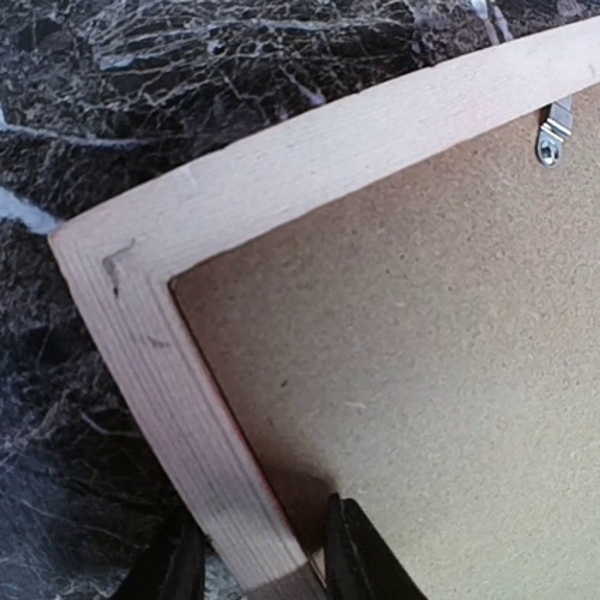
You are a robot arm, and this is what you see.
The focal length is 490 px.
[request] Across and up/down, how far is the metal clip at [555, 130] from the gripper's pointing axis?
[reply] right 0.073 metres, up 0.077 metres
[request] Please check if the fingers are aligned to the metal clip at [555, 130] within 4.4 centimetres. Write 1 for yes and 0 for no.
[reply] 0
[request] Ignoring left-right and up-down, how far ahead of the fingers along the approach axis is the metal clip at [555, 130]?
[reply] 0.045 metres
